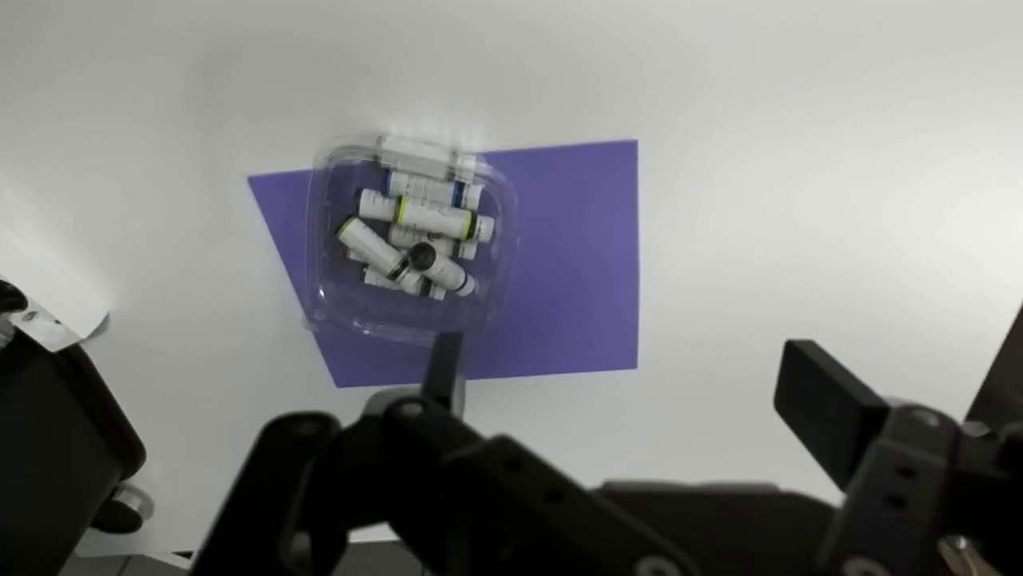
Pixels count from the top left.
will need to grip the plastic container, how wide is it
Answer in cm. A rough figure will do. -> 18
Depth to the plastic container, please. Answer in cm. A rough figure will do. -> 58
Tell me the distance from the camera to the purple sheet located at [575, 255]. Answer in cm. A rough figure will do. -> 54
